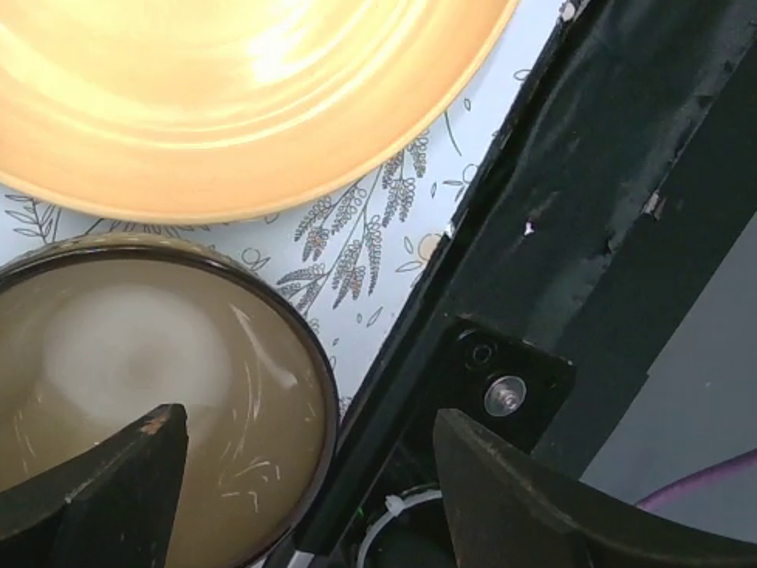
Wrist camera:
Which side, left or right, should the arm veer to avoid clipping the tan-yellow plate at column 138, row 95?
Right.

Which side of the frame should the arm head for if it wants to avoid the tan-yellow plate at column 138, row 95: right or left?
Right.

